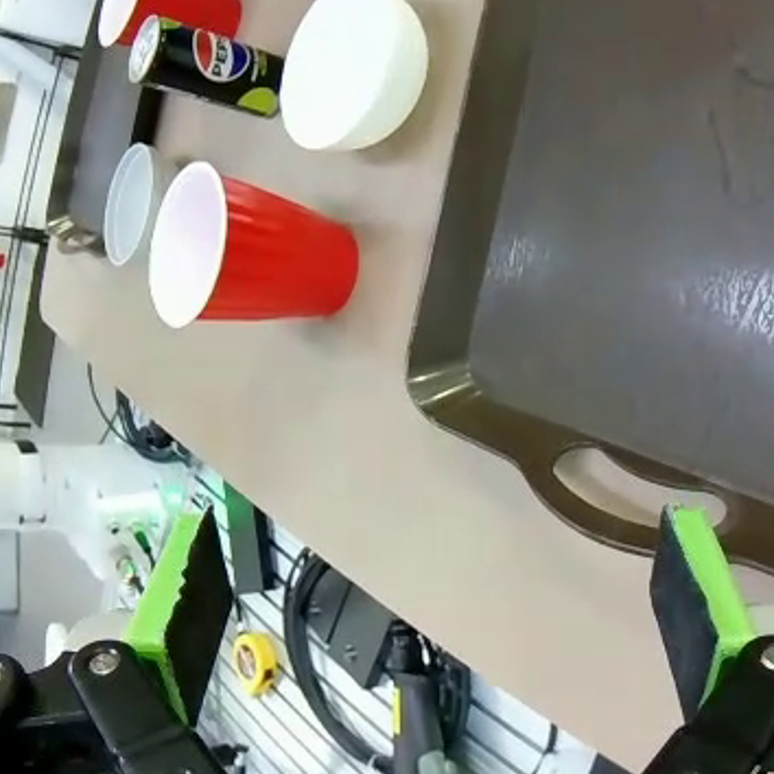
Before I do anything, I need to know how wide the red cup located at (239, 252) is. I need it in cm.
8.0

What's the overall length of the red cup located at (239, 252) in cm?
13.3

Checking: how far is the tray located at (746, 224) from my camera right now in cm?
30.8

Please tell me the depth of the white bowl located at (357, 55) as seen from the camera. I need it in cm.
46.6

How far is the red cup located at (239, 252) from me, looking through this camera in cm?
43.2

